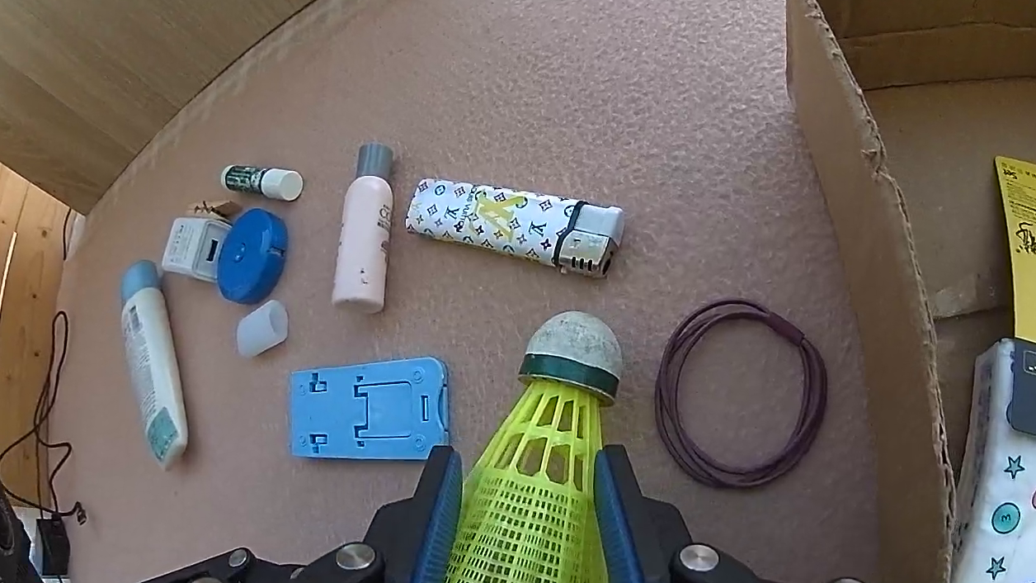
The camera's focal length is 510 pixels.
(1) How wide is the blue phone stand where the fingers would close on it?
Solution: To grasp the blue phone stand, the gripper must open about 1.5 in.
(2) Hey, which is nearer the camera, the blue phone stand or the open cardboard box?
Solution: Measured from the camera, the closer of the blue phone stand and the open cardboard box is the open cardboard box.
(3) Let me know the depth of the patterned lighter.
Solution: The camera is separated from the patterned lighter by 6.6 in.
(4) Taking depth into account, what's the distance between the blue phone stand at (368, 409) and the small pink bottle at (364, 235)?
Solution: Taking depth into account, the blue phone stand and the small pink bottle are 2.6 in apart.
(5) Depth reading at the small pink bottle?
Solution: The camera depth at the small pink bottle is 7.4 in.
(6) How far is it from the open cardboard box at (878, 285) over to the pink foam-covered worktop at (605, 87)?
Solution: The estimated distance from the pink foam-covered worktop to the open cardboard box is 4.9 in.
